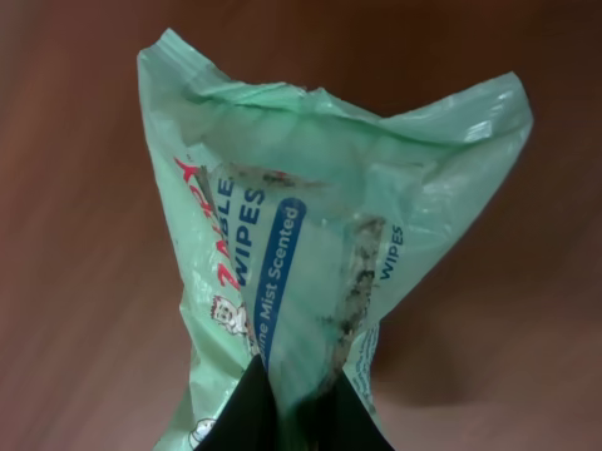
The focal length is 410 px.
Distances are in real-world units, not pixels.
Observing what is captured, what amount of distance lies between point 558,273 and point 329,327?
0.296 feet

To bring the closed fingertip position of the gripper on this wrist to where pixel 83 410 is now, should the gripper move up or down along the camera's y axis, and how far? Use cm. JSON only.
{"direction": "down", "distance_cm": 4.9}

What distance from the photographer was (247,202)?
8.4 cm

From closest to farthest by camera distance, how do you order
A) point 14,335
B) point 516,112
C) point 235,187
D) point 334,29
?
point 235,187, point 516,112, point 334,29, point 14,335

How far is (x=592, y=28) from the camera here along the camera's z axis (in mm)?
126

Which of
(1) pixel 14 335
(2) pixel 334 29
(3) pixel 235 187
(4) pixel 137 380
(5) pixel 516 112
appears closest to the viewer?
(3) pixel 235 187

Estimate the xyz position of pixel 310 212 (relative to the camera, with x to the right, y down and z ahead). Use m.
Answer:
(0.002, -0.003, 0.083)

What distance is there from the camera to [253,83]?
0.157m

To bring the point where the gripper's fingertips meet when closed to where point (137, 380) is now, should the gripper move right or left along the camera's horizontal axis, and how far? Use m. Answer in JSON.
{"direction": "left", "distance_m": 0.069}

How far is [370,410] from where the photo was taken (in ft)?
0.464

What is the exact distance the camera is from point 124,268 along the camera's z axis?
176 mm

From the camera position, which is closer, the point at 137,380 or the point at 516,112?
the point at 516,112

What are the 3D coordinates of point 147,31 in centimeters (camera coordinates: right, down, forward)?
(-6.6, -8.4, 17.3)

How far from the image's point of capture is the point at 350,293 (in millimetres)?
81

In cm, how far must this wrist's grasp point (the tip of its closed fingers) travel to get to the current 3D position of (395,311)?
5.8

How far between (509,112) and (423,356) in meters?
0.085

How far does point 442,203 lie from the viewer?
0.132 metres

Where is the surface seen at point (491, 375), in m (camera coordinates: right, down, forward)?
(0.062, 0.049, 0.134)

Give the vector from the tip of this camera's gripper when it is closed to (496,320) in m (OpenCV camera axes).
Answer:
(0.065, -0.004, 0.038)

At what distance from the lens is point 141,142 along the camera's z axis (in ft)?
0.569

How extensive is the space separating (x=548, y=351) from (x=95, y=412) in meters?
0.183

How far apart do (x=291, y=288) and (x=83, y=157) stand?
5.82 inches

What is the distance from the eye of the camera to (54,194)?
18.7 cm

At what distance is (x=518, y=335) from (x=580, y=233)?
0.122ft

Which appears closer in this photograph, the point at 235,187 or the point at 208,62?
the point at 235,187

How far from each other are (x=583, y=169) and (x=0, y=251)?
9.77 inches

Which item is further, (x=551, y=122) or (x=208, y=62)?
(x=208, y=62)
